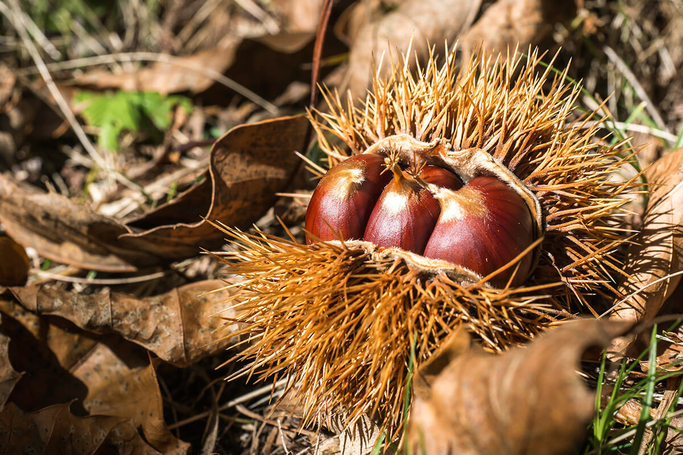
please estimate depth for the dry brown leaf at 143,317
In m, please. The depth is 0.186m.
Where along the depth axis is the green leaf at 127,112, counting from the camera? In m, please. The green leaf at 127,112 sits about 0.268m away.
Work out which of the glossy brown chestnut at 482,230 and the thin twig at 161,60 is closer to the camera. That's the glossy brown chestnut.
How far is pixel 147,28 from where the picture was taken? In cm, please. Maybe 32.7cm.
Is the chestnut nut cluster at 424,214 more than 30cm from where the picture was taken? no
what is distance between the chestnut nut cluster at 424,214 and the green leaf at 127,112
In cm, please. My estimate is 15.4cm.
